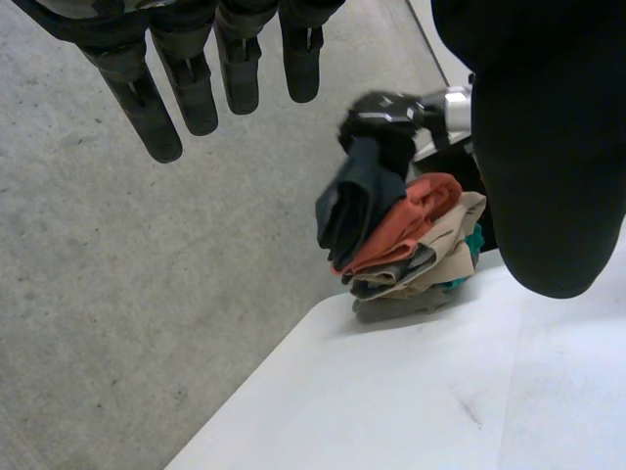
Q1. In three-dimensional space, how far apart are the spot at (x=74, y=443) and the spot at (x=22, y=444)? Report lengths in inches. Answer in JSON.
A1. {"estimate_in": 2.5}

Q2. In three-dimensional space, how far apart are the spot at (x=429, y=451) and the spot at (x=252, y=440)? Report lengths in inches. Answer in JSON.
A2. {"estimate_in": 11.6}

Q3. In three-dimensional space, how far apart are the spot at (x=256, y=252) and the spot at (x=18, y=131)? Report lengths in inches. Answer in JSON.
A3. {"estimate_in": 20.0}

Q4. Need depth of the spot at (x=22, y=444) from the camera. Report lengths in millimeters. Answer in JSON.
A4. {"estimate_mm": 524}

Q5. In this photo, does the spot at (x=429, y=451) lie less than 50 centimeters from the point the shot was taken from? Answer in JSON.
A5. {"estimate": true}

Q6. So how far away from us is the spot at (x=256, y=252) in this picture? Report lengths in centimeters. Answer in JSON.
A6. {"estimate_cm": 93.2}

